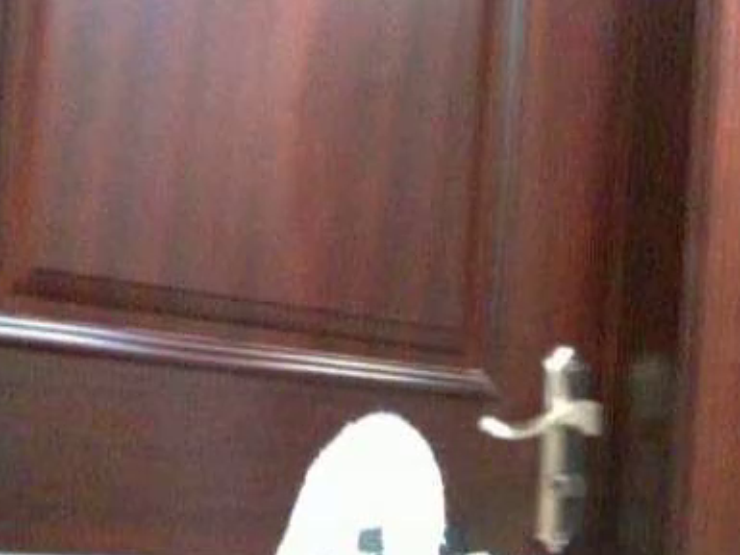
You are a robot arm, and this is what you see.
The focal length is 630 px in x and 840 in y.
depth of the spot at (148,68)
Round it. approx. 52cm
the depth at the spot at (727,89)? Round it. approx. 53cm
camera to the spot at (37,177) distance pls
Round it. approx. 49cm
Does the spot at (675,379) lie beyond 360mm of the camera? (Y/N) Y
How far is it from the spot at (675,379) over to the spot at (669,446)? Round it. approx. 4cm
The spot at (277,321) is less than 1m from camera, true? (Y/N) Y
